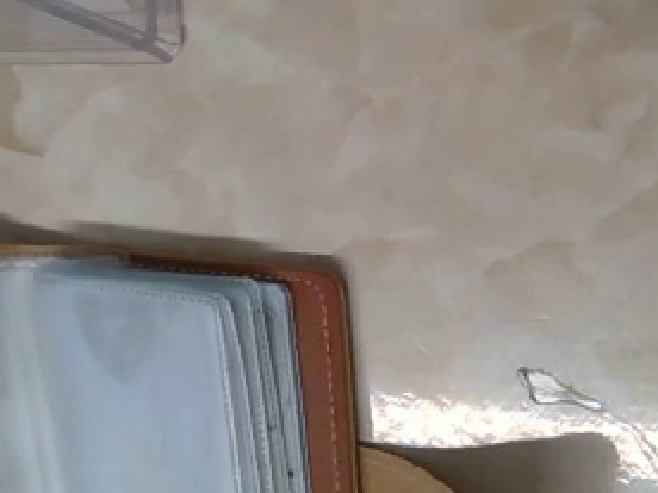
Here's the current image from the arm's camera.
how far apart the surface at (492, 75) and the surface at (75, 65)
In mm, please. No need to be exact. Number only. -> 105
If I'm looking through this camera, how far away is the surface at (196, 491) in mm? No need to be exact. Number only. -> 224
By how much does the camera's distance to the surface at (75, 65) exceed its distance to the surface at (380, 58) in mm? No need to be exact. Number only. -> 40
